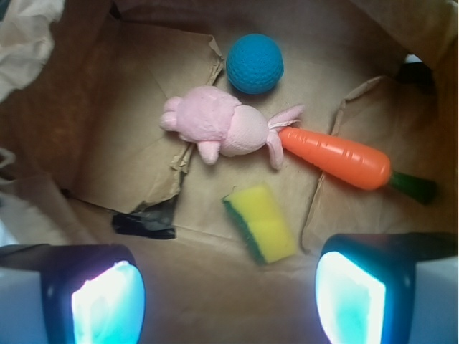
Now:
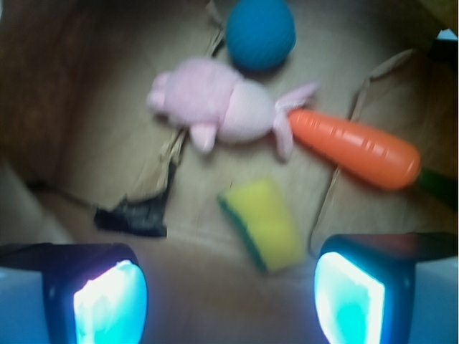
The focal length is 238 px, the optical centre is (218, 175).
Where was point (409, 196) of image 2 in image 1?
[383, 195]
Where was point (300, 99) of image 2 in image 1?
[288, 118]
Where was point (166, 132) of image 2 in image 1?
[175, 148]
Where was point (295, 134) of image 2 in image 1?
[285, 148]
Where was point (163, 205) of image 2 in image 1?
[173, 209]
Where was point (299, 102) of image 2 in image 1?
[288, 121]
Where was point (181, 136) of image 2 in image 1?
[189, 151]
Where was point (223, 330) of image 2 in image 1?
[227, 321]
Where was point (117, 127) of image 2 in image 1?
[132, 143]
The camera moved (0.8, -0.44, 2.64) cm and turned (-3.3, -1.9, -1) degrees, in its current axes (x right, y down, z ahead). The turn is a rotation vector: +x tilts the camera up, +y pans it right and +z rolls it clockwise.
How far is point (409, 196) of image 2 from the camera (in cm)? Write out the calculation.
In image 1: (383, 195)
Lens distortion: too large to triangulate
Estimated depth ≈ 14.6 cm
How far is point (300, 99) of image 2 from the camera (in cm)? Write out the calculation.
In image 1: (288, 118)
Lens distortion: small
Corrected for the turn = (288, 118) rotated by (3.3, 1.9, 1) degrees = (299, 104)
Parallax in y = 104 − 99 = 5 px, too small to triangulate
Estimated depth ≈ 13.6 cm
